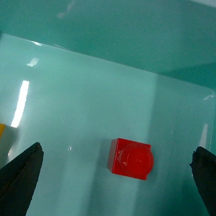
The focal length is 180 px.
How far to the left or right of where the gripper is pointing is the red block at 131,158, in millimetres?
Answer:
15 mm to the right.
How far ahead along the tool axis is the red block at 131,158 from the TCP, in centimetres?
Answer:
2.5 cm along the approach axis.
